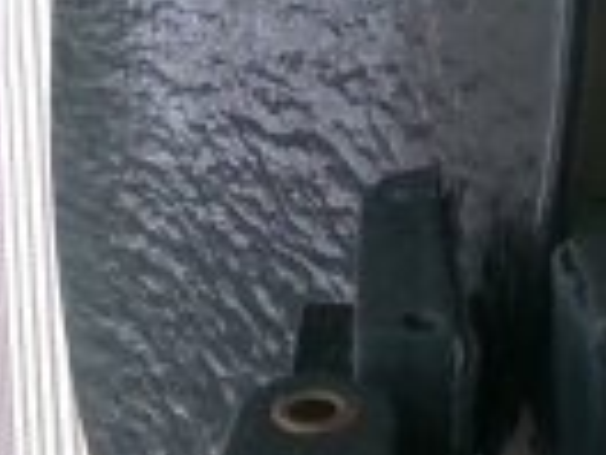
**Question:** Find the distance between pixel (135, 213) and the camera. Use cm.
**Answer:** It's 23.1 centimeters away.

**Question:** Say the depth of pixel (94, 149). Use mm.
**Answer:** Roughly 250 millimeters from the viewpoint.

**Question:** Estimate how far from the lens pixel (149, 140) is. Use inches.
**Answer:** I'd say 9.0 inches.

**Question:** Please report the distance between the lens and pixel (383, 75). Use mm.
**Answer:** Pixel (383, 75) sits about 158 millimeters away.

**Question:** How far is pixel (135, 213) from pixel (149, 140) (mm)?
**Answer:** Around 17 millimeters.

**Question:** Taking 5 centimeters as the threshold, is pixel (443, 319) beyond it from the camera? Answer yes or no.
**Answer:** yes

